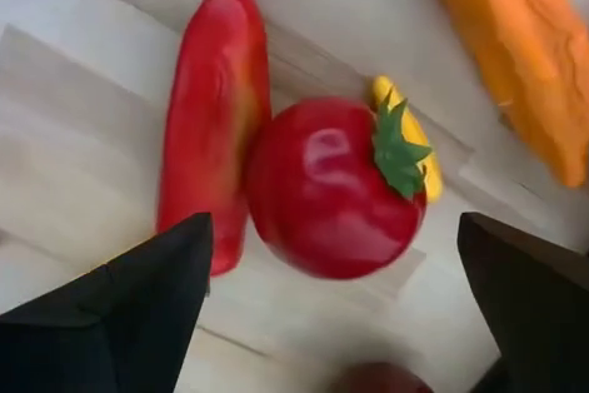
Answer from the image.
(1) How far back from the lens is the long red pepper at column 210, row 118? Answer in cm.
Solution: The distance between the lens and the long red pepper at column 210, row 118 is 15.1 centimeters.
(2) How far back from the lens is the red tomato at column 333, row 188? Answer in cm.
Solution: The distance between the lens and the red tomato at column 333, row 188 is 13.0 centimeters.
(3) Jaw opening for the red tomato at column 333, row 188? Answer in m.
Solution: The span of the red tomato at column 333, row 188 from edge to edge is 0.048 meters.
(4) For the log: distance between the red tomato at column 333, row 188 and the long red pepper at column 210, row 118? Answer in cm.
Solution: The real-world distance between the red tomato at column 333, row 188 and the long red pepper at column 210, row 118 is approximately 5.5 centimeters.
